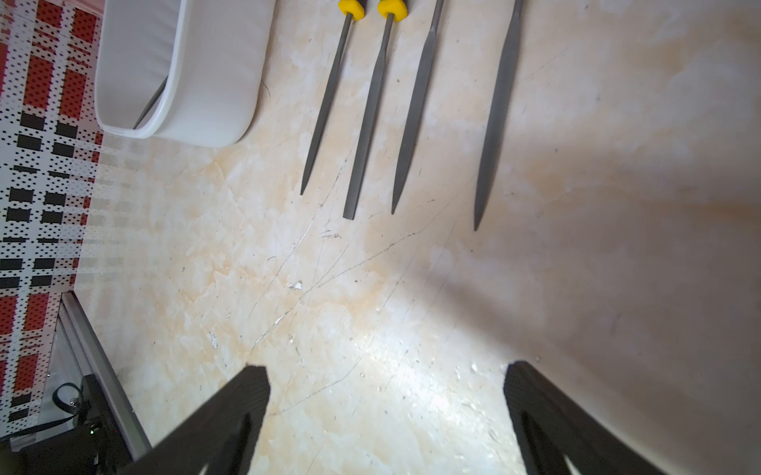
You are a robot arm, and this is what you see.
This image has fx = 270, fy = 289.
How far in front of the end effector tip, along its axis, is the white storage box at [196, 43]?
[a] 4.1 centimeters
[b] 7.5 centimeters
[c] 13.7 centimeters
[c]
Based on the wrist camera, what up or down move of the end effector aligns it with the white storage box?
[a] 11.3 centimeters down
[b] 11.3 centimeters up
[b]
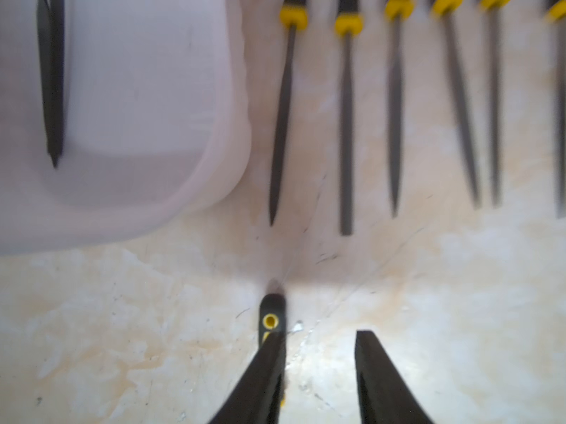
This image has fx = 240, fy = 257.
How far in front of the end effector tip, along its axis, is the smooth rounded storage box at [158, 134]?
[a] 8.9 centimeters
[b] 5.0 centimeters
[a]
Based on the wrist camera, what up or down move of the end effector aligns it with the smooth rounded storage box?
[a] 6.0 centimeters up
[b] 6.0 centimeters down
[a]
